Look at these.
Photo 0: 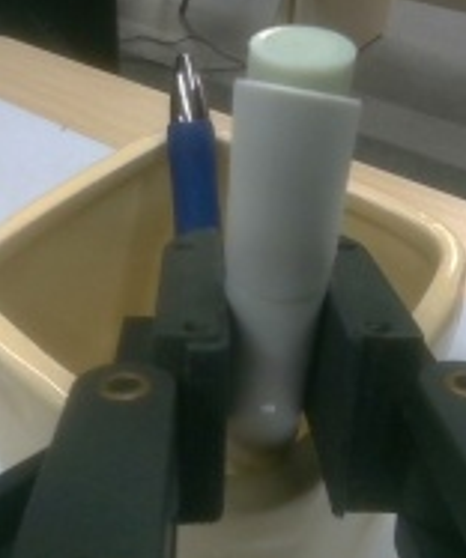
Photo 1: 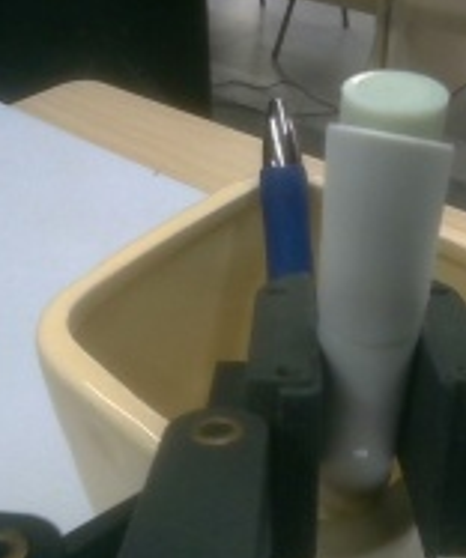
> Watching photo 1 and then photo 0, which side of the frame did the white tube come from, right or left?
right
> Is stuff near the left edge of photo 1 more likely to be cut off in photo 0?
yes
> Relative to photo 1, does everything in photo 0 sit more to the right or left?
left
